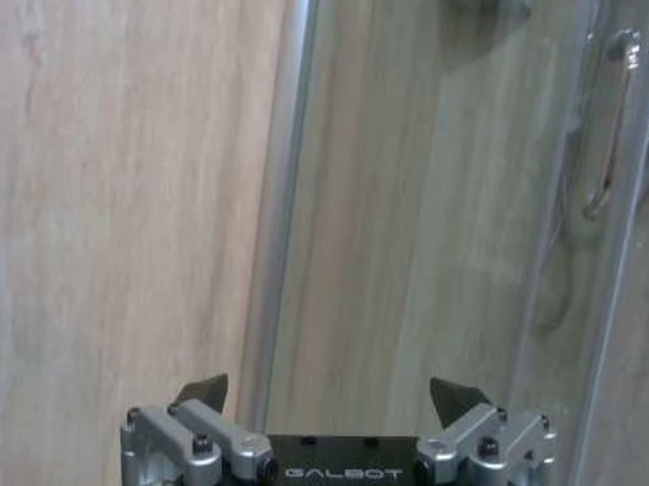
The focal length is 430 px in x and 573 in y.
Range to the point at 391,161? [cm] Roughly 61.3 centimetres.
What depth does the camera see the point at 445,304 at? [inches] Its depth is about 22.9 inches.
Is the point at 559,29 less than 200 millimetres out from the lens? No
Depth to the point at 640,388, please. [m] Roughly 1.195 metres from the viewpoint.
